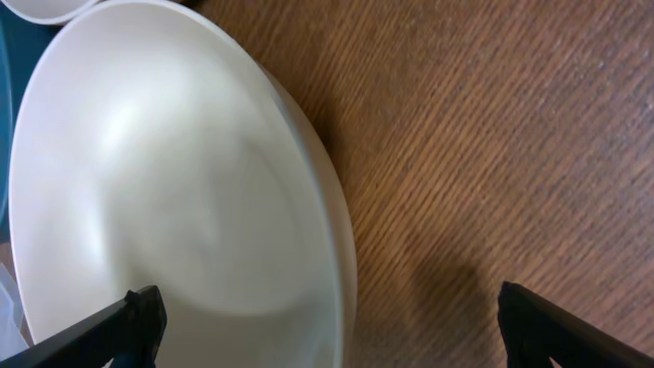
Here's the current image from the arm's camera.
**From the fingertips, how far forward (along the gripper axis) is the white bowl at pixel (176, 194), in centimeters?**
9.2 centimeters

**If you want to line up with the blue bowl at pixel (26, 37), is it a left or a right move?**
Left

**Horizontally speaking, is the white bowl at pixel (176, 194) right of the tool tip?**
Nope

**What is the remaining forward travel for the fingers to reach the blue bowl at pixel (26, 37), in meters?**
0.118 meters

